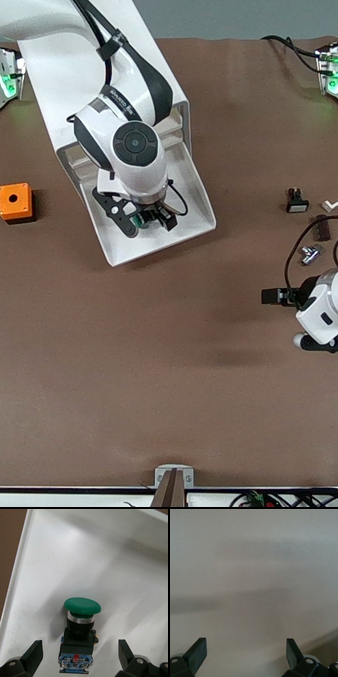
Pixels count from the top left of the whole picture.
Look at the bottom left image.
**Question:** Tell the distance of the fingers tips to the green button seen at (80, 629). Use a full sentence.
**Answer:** From the end effector fingertips to the green button seen at (80, 629) it is 36 mm.

